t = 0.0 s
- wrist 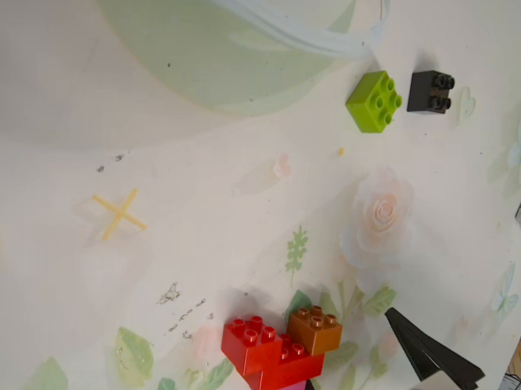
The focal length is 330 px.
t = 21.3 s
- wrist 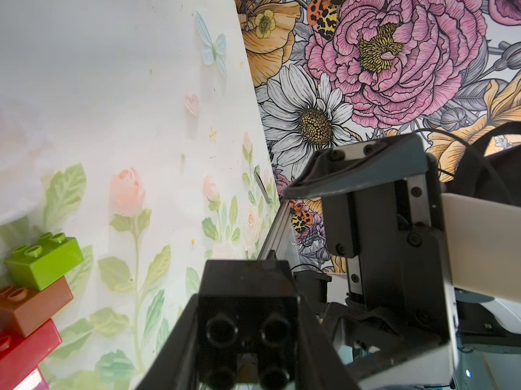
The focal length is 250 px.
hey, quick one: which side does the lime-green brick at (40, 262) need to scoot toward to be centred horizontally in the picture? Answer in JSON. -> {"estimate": "right"}
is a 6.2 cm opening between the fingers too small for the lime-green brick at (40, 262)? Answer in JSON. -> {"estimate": false}
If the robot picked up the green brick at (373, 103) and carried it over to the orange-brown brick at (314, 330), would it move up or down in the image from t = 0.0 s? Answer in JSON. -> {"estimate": "down"}
